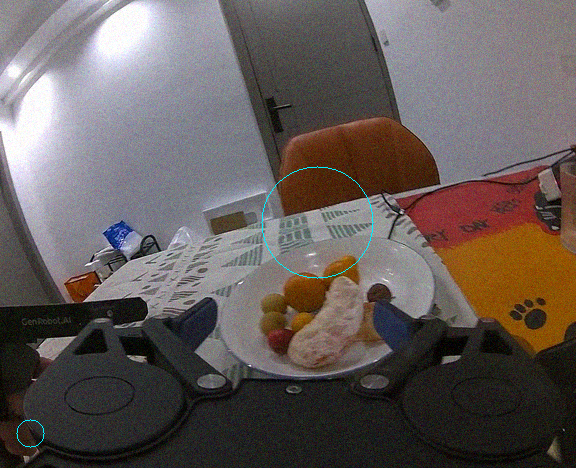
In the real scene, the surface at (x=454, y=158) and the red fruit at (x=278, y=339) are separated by 1242mm, point to point.
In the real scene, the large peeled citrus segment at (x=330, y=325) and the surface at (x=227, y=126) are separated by 1704mm, point to point.
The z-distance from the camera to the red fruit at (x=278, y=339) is 233mm.
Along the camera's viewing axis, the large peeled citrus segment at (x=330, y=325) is 220mm out.
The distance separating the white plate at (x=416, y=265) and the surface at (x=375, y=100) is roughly 1650mm.
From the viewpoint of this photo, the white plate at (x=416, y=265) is 252mm away.
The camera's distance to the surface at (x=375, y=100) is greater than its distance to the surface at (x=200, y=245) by 972mm.
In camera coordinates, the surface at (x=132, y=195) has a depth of 1869mm.
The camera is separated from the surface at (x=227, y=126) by 1678mm.
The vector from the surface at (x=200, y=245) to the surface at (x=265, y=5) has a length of 1695mm.
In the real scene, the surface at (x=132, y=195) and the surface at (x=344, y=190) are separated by 1719mm, point to point.
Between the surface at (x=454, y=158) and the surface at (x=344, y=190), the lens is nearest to the surface at (x=344, y=190).
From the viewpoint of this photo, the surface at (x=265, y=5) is 1352mm away.
